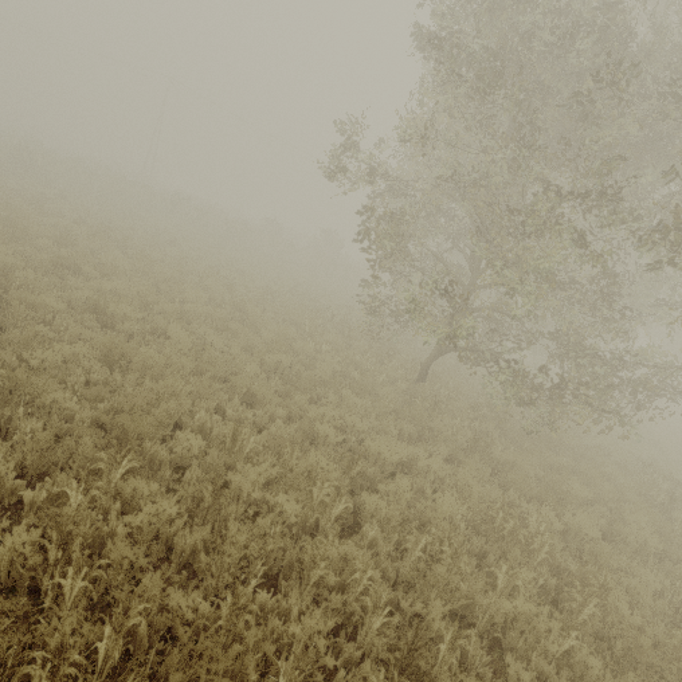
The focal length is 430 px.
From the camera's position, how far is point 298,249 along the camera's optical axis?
32374 millimetres

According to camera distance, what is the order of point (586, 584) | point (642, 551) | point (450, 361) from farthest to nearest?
point (450, 361) > point (642, 551) > point (586, 584)

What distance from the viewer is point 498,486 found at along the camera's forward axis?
8.78 meters

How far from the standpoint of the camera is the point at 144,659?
12.7ft

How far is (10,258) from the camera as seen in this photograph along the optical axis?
32.3 ft

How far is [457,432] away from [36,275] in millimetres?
9805

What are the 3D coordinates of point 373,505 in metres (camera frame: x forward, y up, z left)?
(6.14, -2.26, -0.48)

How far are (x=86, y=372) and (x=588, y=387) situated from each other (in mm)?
10831

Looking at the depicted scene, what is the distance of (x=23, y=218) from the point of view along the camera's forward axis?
44.6ft

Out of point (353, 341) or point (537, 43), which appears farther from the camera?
point (353, 341)

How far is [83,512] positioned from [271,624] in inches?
83.7

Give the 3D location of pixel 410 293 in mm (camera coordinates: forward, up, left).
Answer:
(10368, 1193, -1724)

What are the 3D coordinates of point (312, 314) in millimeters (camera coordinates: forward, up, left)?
(15398, 981, 973)

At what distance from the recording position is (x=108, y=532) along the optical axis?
4.64 m

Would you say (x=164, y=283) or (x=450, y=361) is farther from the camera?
(x=450, y=361)

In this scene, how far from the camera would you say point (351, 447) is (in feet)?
27.9

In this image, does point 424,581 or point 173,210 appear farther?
point 173,210

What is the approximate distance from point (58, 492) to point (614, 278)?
1127 cm

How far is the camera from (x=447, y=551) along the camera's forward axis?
5.48 metres

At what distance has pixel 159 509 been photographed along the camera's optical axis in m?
4.74

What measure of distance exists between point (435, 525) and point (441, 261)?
8.12 metres

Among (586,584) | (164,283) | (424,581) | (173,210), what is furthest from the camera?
(173,210)
